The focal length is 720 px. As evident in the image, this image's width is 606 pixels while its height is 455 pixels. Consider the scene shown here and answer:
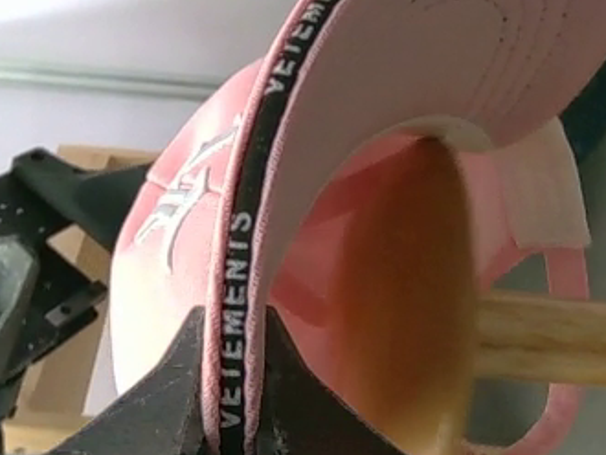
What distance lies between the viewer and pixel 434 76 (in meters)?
0.166

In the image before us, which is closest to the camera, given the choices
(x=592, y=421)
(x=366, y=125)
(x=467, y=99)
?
(x=366, y=125)

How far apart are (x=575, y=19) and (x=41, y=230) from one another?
30.0 cm

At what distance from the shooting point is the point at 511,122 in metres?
0.204

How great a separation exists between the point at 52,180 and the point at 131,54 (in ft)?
2.221

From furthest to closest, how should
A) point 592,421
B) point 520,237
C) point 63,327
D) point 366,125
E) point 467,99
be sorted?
point 592,421, point 63,327, point 520,237, point 467,99, point 366,125

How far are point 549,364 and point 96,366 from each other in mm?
741

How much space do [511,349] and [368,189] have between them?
64mm

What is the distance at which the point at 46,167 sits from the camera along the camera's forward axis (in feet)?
1.293

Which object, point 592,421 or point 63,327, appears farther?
point 592,421

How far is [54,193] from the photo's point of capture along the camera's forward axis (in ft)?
1.271

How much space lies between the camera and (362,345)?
0.187m

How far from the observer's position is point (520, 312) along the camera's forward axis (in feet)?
0.707

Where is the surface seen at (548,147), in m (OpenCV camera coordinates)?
(0.077, -0.025, 0.230)

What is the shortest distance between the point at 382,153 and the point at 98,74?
3.076ft

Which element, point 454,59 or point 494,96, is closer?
point 454,59

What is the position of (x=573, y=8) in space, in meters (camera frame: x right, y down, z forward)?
(0.061, -0.049, 0.165)

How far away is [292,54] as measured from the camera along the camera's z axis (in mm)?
94

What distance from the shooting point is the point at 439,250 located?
19.2 cm

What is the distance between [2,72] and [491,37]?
1006mm

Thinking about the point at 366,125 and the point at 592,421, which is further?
the point at 592,421

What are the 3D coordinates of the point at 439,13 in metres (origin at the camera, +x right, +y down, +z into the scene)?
(0.027, -0.042, 0.142)

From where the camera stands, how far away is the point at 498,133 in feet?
0.678
